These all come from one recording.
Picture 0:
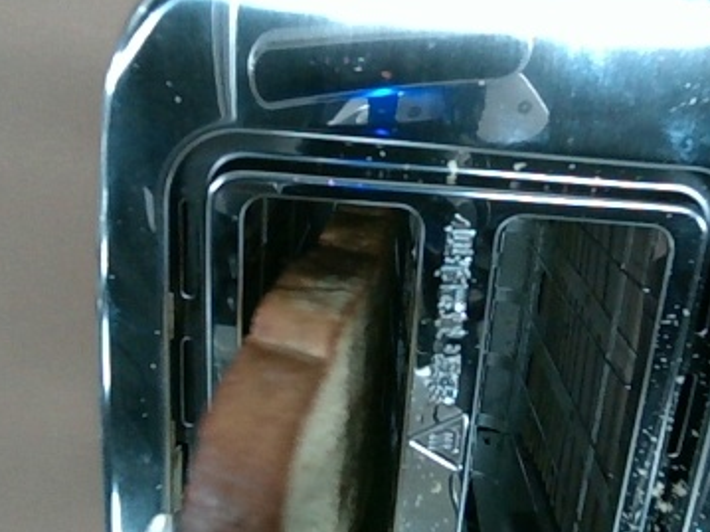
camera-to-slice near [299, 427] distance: 137 mm
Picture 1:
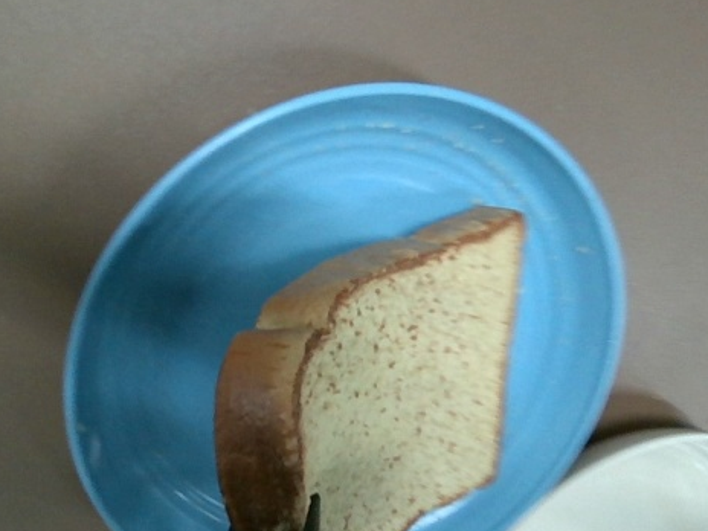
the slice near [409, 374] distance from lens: 177 mm
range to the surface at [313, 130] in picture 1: 188 mm
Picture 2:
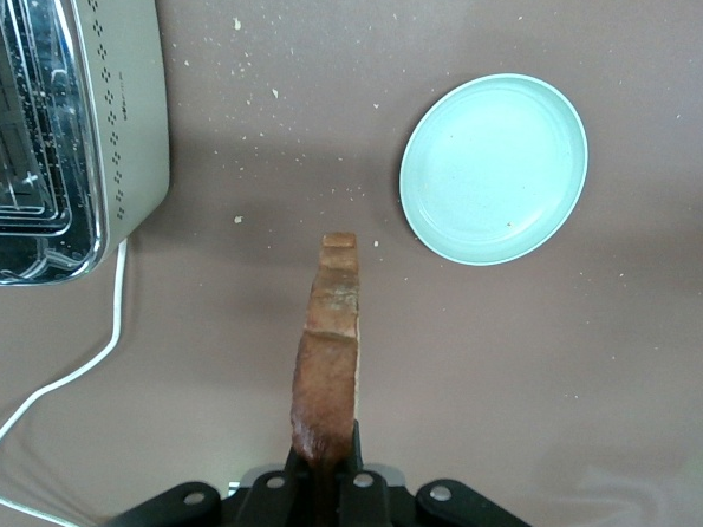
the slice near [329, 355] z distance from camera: 131 mm
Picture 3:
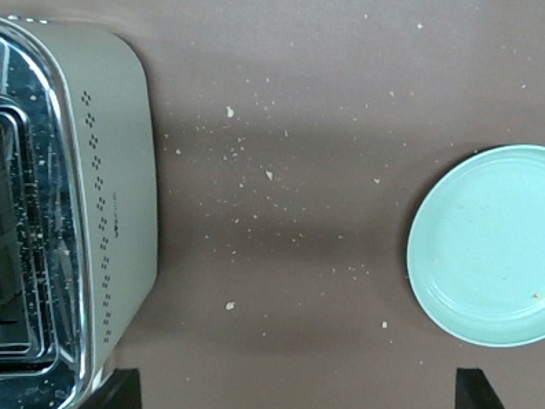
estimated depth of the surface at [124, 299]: 405 mm
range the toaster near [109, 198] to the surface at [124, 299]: 84 mm
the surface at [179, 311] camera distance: 529 mm
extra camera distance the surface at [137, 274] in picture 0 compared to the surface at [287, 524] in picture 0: 26 mm
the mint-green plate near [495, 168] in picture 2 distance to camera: 488 mm
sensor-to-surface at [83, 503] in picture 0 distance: 396 mm
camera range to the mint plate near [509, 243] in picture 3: 491 mm
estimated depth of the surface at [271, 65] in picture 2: 431 mm
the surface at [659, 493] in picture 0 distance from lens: 172 mm
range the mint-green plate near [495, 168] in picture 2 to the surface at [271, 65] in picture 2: 250 mm
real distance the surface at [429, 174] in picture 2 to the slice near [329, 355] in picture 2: 381 mm
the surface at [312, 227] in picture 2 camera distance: 500 mm
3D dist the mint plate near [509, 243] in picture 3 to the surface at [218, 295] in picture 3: 284 mm
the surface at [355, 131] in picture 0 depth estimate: 147 mm
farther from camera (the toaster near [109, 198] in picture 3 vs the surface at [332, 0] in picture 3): The surface at [332, 0] in picture 3
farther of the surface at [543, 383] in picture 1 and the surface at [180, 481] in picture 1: The surface at [543, 383] in picture 1
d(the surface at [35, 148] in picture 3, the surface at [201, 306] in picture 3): 267 mm
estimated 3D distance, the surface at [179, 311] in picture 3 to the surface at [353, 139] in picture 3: 233 mm
